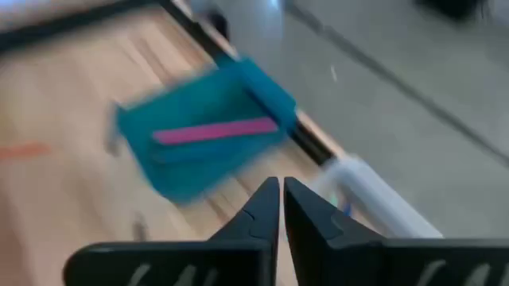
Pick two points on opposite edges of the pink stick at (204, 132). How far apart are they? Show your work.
Real size: about 15.7 cm
Edge pixels: (155, 139), (275, 123)
Size in the image = sqrt((275 - 155)^2 + (139 - 123)^2) = 121 px
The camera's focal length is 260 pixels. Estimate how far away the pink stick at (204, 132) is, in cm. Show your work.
Distance = focal length * real size / size in the image = 260 * 15.7 / 121 = 33.7 cm
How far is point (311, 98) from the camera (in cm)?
143.6
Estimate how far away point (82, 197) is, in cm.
29.4
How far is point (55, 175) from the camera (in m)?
0.306
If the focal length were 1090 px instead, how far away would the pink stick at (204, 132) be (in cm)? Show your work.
Distance = focal length * real size / size in the image = 1090 * 15.7 / 121 = 141.4 cm
